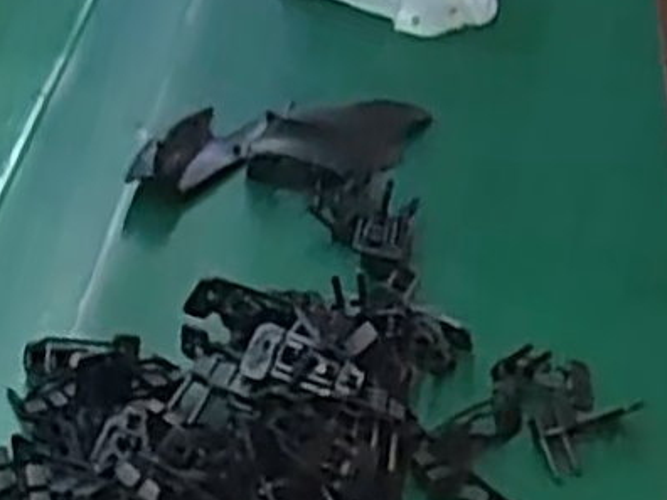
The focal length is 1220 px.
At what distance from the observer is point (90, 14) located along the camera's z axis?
0.634m

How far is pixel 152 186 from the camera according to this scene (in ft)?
1.668

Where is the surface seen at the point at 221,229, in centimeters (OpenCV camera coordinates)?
(-4.9, -0.9, 52.8)

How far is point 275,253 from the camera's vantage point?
526 millimetres

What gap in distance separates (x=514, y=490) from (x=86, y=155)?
252mm

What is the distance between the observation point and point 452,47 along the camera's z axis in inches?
26.38

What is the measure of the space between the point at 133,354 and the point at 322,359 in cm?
7.1

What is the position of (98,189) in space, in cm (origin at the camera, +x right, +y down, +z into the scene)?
(-10.8, -2.8, 55.8)

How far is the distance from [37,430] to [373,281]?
15.3 cm

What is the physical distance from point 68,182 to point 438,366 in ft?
0.621

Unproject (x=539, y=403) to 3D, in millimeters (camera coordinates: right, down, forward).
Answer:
(77, 58, 473)

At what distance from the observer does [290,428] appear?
15.74 inches

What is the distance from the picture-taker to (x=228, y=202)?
20.87 inches

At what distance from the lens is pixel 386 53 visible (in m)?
0.662

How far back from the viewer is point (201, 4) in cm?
64.9

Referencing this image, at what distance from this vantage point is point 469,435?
1.481 ft

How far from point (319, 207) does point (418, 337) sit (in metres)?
0.081
